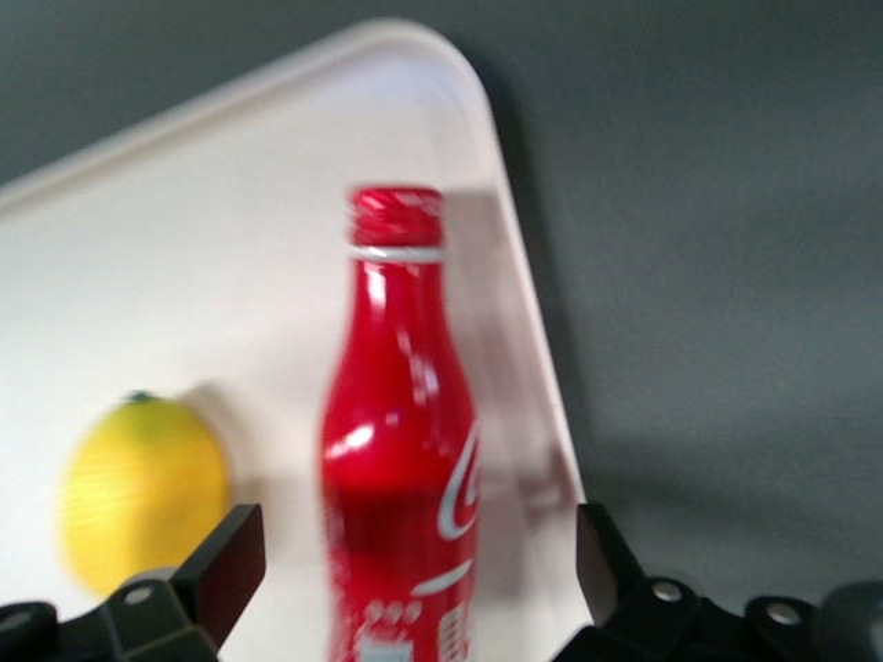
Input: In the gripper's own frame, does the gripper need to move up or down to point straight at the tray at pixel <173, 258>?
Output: Up
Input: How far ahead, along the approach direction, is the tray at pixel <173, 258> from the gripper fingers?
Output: Approximately 0.066 metres
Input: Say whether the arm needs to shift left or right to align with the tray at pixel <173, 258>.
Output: Left
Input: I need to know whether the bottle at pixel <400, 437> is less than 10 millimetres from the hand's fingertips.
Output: No
